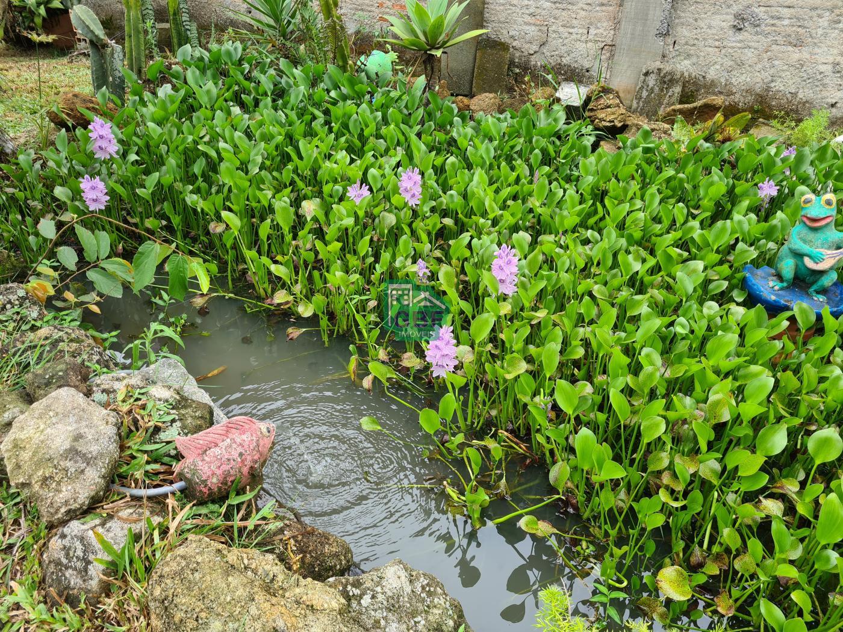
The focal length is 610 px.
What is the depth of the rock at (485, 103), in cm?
513.3
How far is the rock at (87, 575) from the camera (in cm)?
165.9
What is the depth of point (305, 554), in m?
1.856
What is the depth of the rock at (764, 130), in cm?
497.3
